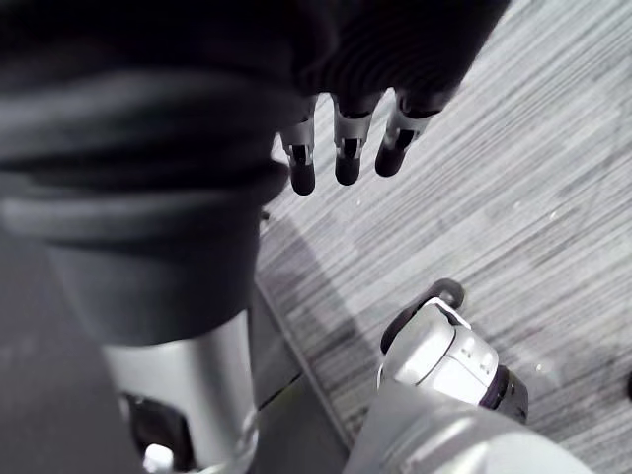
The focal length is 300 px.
> When you look at this picture and think about how far things are from the camera, which would you say is nearer, the spot at pixel [316, 223] or the spot at pixel [496, 201]?
the spot at pixel [496, 201]
> In this photo, does the spot at pixel [507, 276] lie less than 30 centimeters from the point the shot was taken from? True or false?
false
> Tell me how far into the scene the spot at pixel [310, 197] sits, measured from the camera.
about 69.6 centimeters
> Which is at less depth: the spot at pixel [203, 430] or the spot at pixel [422, 144]?
the spot at pixel [203, 430]
> Depth of the spot at pixel [430, 239] from the viewer?
about 57.3 centimeters
